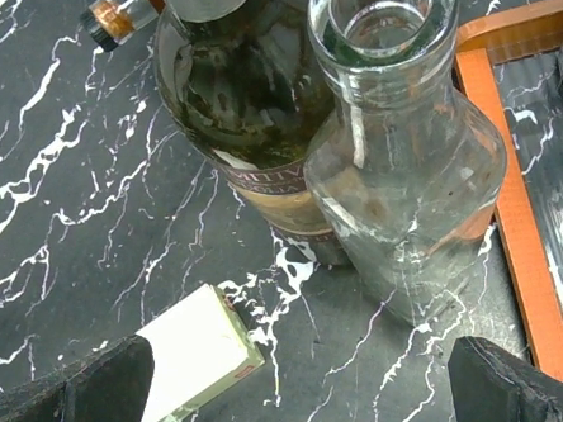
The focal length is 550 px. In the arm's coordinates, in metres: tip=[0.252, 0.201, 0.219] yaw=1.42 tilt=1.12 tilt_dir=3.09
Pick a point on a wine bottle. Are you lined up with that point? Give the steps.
Wine bottle: pixel (241, 84)
Spot straight below the gripper: (385, 385)
Gap right in the image ≈ -0.019 m
Gap up in the image ≈ 0.083 m
Image right, in the arm's axes = (cos(yaw), sin(yaw)) = (cos(1.42), sin(1.42)) = (0.150, 0.989)
Image up, in the arm's axes = (-sin(yaw), cos(yaw)) = (-0.989, 0.150)
Move = gap right * image right + gap up * image up = -0.019 * (0.150, 0.989) + 0.083 * (-0.989, 0.150) = (-0.085, -0.006) m
Target = tip + move = (0.252, 0.201) + (-0.085, -0.006) = (0.167, 0.195) m
Length of the move = sqrt((-0.085)^2 + (-0.006)^2) = 0.085 m
Lined up (within 0.02 m)? 0.085 >= 0.02, so no
